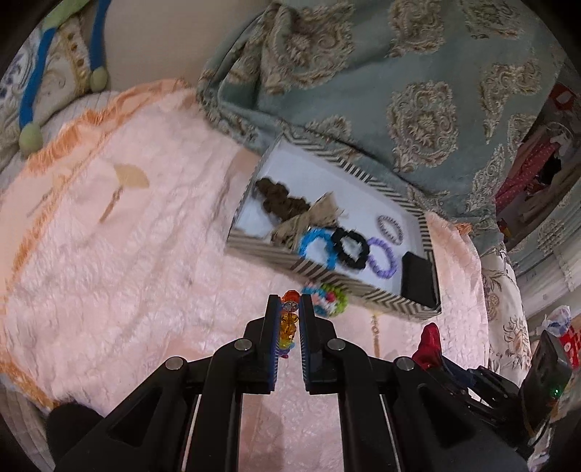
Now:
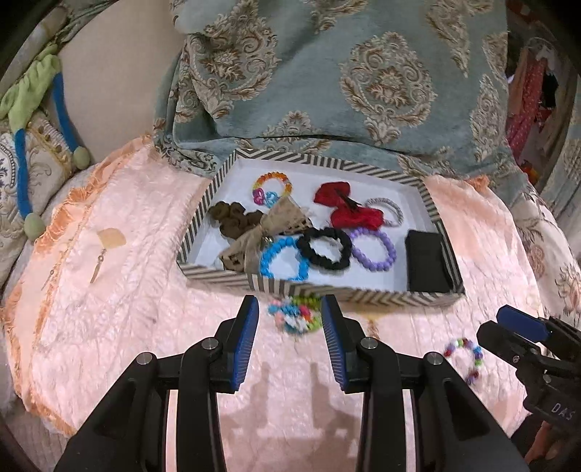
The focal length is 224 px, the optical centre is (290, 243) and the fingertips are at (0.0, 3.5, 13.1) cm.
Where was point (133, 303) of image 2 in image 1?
[166, 258]
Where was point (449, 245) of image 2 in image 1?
[435, 272]
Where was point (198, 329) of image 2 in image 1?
[238, 299]
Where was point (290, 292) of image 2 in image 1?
[325, 279]
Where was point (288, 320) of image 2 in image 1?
[323, 303]
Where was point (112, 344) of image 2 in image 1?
[131, 301]
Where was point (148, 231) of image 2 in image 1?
[180, 182]
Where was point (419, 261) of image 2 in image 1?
[412, 278]
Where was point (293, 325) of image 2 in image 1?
[325, 308]
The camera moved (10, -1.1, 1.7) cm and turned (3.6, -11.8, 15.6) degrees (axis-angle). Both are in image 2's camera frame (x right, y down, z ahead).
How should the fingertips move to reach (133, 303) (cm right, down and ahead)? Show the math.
Match in image 1: (166, 258)
Lens distortion: too large to triangulate
Depth by eye: about 18.8 cm
Right of the camera: about -16.8 cm
Down from the camera: about 6.4 cm
From the fingertips = (right, down, depth) - fingertips = (-16.8, 6.4, 18.8) - (0.0, 3.5, 13.1) = (-16.8, 2.9, 5.7) cm
Between the fingers? no
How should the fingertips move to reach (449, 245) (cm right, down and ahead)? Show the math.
Match in image 1: (435, 272)
Lens distortion: too large to triangulate
Depth by eye: about 24.7 cm
Right of the camera: about 21.4 cm
Down from the camera: about 0.3 cm
From the fingertips = (right, down, depth) - fingertips = (21.4, 0.3, 24.7) - (0.0, 3.5, 13.1) = (21.4, -3.2, 11.6) cm
Between the fingers? no
